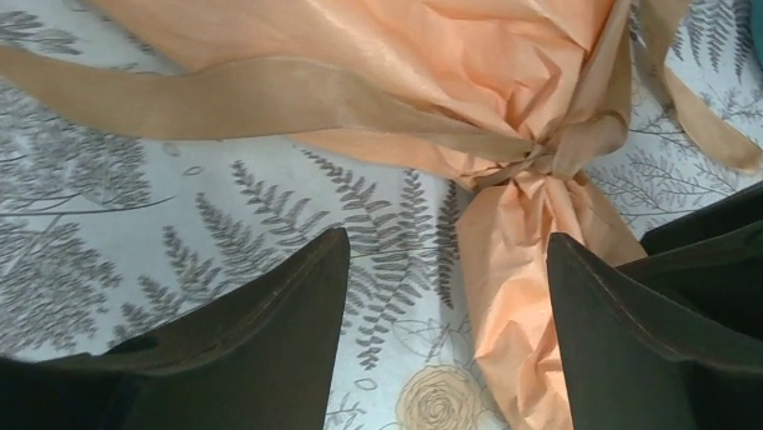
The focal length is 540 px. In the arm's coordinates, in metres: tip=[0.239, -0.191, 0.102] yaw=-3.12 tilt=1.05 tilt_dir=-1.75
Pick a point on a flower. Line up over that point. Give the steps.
Flower: at (438, 401)
Going straight down, the gripper lands at: (383, 246)
Error right in the picture ~ 0.027 m
Error up in the picture ~ -0.069 m
Picture right, in the arm's axes = (cos(yaw), sin(yaw)) = (cos(-3.12), sin(-3.12)) = (-1.000, -0.022)
Picture up, in the arm's axes = (-sin(yaw), cos(yaw)) = (0.022, -1.000)
Move = error right * picture right + error up * picture up = 0.027 * (-1.000, -0.022) + (-0.069) * (0.022, -1.000) = (-0.029, 0.068) m
New position = tip + move = (0.239, -0.191) + (-0.029, 0.068) = (0.210, -0.123) m
Length of the move = sqrt((-0.029)**2 + 0.068**2) = 0.074 m
Already lined up (within 0.02 m)? 0.074 >= 0.02, so no
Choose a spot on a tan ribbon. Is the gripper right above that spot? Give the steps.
Tan ribbon: at (266, 95)
Going straight down, the gripper lands at: (383, 246)
Error right in the picture ~ -0.052 m
Error up in the picture ~ 0.048 m
Picture right, in the arm's axes = (cos(yaw), sin(yaw)) = (cos(-3.12), sin(-3.12)) = (-1.000, -0.022)
Picture up, in the arm's axes = (-sin(yaw), cos(yaw)) = (0.022, -1.000)
Move = error right * picture right + error up * picture up = -0.052 * (-1.000, -0.022) + 0.048 * (0.022, -1.000) = (0.053, -0.047) m
New position = tip + move = (0.239, -0.191) + (0.053, -0.047) = (0.292, -0.238) m
Length of the move = sqrt(0.053**2 + (-0.047)**2) = 0.071 m
Lined up (within 0.02 m)? 0.071 >= 0.02, so no
